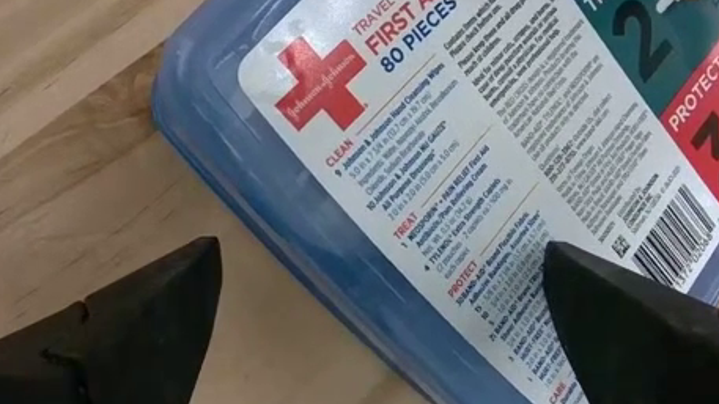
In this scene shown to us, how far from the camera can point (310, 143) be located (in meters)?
0.090

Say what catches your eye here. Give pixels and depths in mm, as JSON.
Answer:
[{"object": "first-aid box", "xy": [497, 161], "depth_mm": 104}]

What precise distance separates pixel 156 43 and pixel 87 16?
16 mm

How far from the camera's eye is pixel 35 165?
10.9 cm

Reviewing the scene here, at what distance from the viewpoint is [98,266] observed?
0.115 meters

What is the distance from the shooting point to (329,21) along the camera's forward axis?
0.090 metres

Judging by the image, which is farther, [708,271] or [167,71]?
[708,271]

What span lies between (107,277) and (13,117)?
0.134ft

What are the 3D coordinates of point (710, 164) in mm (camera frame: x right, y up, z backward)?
(87, 9, -128)

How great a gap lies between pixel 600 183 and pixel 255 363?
9.3 cm

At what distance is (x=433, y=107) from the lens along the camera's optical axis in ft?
0.322

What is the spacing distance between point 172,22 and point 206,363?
0.083 metres

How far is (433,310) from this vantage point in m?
0.100

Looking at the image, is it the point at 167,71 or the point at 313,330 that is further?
the point at 313,330

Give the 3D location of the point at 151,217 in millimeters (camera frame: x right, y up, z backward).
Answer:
(-49, -4, -119)

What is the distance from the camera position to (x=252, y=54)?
0.084 m

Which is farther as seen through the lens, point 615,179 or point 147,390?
point 615,179

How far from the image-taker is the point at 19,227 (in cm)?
10.9
